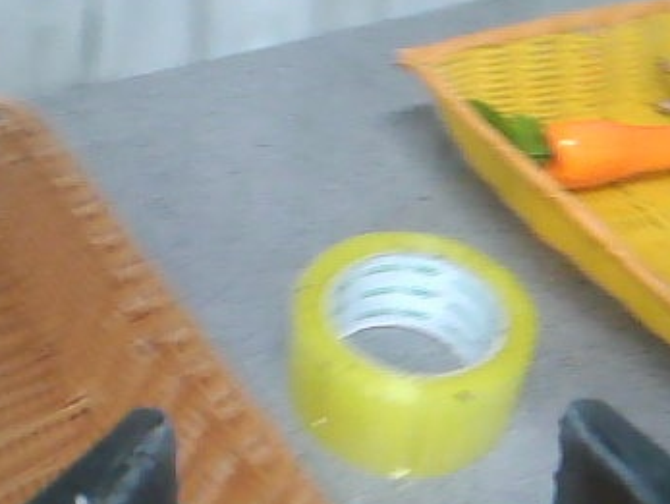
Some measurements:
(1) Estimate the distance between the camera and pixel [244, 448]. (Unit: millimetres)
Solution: The depth at pixel [244, 448] is 337 mm.
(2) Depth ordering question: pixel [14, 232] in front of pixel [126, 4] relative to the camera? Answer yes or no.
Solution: Yes.
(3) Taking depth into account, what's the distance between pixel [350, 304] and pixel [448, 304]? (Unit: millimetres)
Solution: The distance of pixel [350, 304] from pixel [448, 304] is about 49 mm.
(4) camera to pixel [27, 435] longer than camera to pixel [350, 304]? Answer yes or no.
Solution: No.
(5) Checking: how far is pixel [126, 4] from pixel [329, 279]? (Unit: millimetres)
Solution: The direct distance between pixel [126, 4] and pixel [329, 279] works out to 265 mm.
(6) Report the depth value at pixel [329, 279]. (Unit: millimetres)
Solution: The estimated depth of pixel [329, 279] from the camera is 440 mm.
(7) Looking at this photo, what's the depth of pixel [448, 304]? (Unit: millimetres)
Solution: Pixel [448, 304] lies at roughly 469 mm from the camera.
